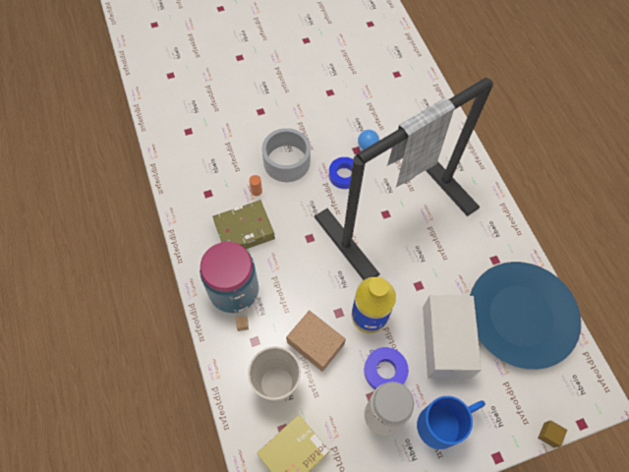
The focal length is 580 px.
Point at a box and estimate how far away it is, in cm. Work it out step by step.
Position in the image: (451, 337)
Edges: (449, 296), (454, 377)
Span in the image = √((454 - 449)² + (377 - 296)²) = 81 px
True span ≈ 12.9 cm
Depth = focal length × true span / span in the image = 580 × 12.9 / 81 = 92.4 cm
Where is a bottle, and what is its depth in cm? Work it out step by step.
Position in the image: (372, 305)
Edges: (354, 298), (392, 311)
Span in the image = √((392 - 354)² + (311 - 298)²) = 40 px
True span ≈ 6.0 cm
Depth = focal length × true span / span in the image = 580 × 6.0 / 40 = 87.0 cm
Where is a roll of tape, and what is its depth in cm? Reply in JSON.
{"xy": [336, 167], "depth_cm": 110.1}
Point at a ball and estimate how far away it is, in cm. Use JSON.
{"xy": [368, 139], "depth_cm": 110.5}
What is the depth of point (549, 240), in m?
2.023
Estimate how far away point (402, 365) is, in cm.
94.1
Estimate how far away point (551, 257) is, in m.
1.995
